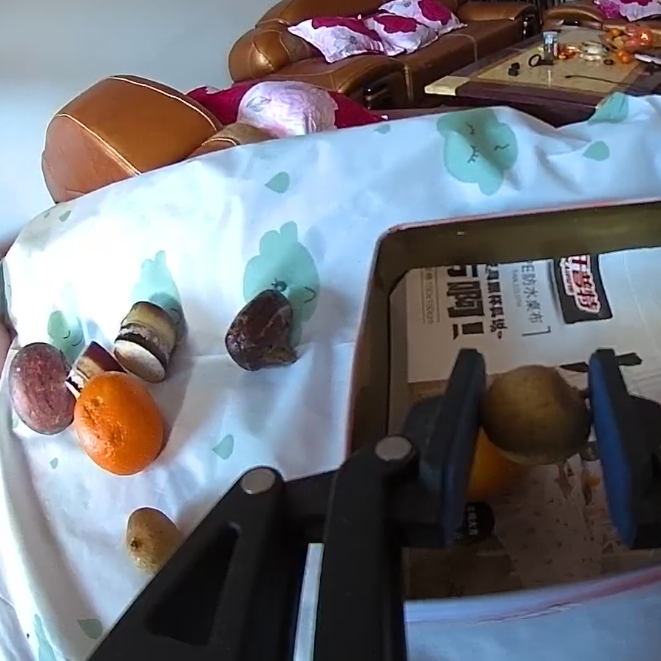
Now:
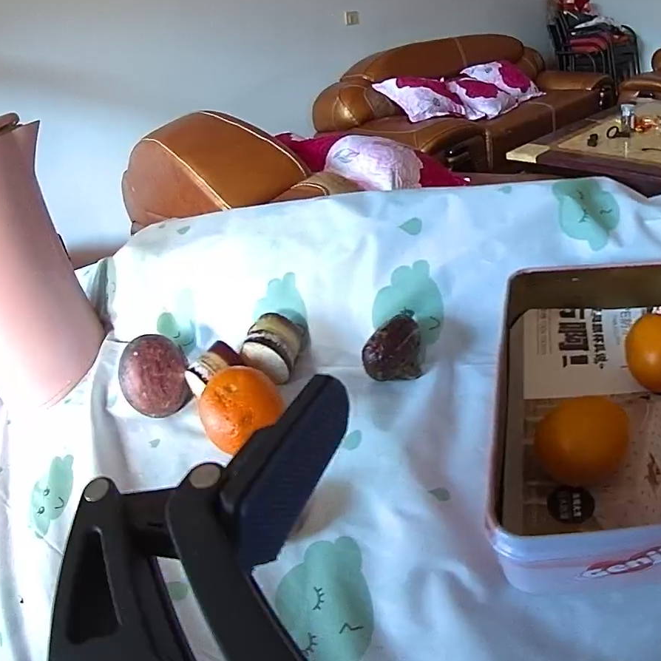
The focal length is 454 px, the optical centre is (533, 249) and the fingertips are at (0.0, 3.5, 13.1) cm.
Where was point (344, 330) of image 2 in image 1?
[217, 311]
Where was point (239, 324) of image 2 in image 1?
[119, 315]
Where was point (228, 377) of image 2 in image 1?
[95, 388]
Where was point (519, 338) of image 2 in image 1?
[401, 305]
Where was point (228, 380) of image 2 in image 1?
[95, 391]
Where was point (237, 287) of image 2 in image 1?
[115, 272]
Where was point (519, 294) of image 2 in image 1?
[393, 255]
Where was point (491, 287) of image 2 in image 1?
[364, 248]
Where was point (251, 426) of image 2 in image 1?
[122, 442]
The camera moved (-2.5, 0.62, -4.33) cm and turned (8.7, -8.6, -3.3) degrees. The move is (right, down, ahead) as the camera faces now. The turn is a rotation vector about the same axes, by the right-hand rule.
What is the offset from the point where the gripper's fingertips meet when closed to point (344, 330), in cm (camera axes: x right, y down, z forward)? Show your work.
Same point in image 1: (217, 311)
Lens distortion: too large to triangulate
Estimated depth ≈ 26.1 cm
Right of the camera ≈ -11.8 cm
Down from the camera ≈ 5.0 cm
From the fingertips = (right, down, depth) - fingertips = (-11.8, 5.0, 26.1) - (0.0, 3.5, 13.1) = (-11.8, 1.5, 13.0) cm
Between the fingers? no
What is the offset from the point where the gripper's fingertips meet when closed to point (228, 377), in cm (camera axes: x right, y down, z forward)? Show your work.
Same point in image 1: (95, 388)
Lens distortion: too large to triangulate
Estimated depth ≈ 18.0 cm
Right of the camera ≈ -15.0 cm
Down from the camera ≈ 6.3 cm
From the fingertips = (right, down, depth) - fingertips = (-15.0, 6.3, 18.0) - (0.0, 3.5, 13.1) = (-15.0, 2.8, 4.9) cm
Between the fingers? no
